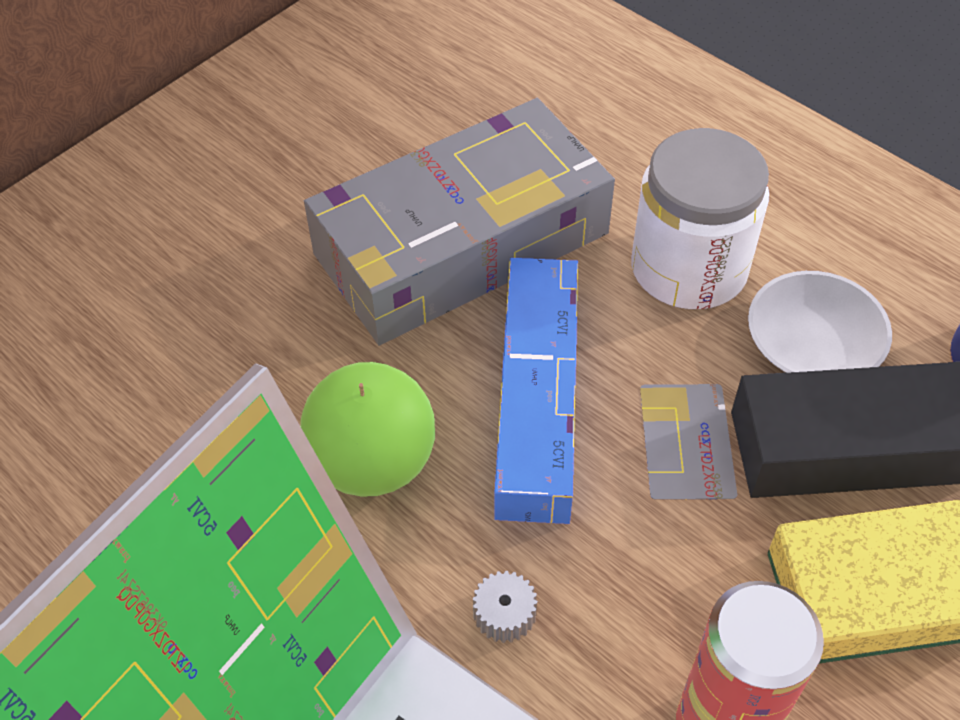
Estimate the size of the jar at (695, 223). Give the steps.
Physical size ≈ 12.0 cm
Edges: (674, 305), (721, 130)
Size in the image = sqrt((721 - 674)^2 + (305 - 130)^2) = 181 px
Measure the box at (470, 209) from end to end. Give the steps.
Physical size ≈ 20.0 cm
Edges: (331, 278), (588, 151)
Size in the image = sqrt((588 - 331)^2 + (278 - 151)^2) = 287 px
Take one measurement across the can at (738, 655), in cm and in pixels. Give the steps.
Physical size ≈ 5.1 cm
Edges: (700, 642), (808, 680)
Size in the image = sqrt((808 - 700)^2 + (680 - 642)^2) = 114 px
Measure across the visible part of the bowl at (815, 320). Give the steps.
Physical size ≈ 9.2 cm
Edges: (749, 324), (886, 316)
Size in the image = sqrt((886 - 749)^2 + (324 - 316)^2) = 137 px
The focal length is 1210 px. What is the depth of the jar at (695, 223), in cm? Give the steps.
Distance = focal length * physical size / size in the image = 1210 * 12.0 / 181 = 80.2 cm
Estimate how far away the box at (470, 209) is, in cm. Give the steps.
Distance = focal length * physical size / size in the image = 1210 * 20.0 / 287 = 84.3 cm
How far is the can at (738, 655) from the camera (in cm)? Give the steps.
Distance = focal length * physical size / size in the image = 1210 * 5.1 / 114 = 54.1 cm
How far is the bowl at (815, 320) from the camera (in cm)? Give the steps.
Distance = focal length * physical size / size in the image = 1210 * 9.2 / 137 = 81.3 cm
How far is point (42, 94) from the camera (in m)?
0.910
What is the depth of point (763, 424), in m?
0.734
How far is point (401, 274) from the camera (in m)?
0.786
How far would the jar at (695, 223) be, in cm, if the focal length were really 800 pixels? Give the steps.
Distance = focal length * physical size / size in the image = 800 * 12.0 / 181 = 53.0 cm
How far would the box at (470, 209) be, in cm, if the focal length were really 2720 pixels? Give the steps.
Distance = focal length * physical size / size in the image = 2720 * 20.0 / 287 = 189.5 cm
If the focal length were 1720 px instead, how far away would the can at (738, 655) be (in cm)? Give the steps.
Distance = focal length * physical size / size in the image = 1720 * 5.1 / 114 = 76.9 cm
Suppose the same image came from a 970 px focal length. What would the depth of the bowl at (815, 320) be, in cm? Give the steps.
Distance = focal length * physical size / size in the image = 970 * 9.2 / 137 = 65.1 cm
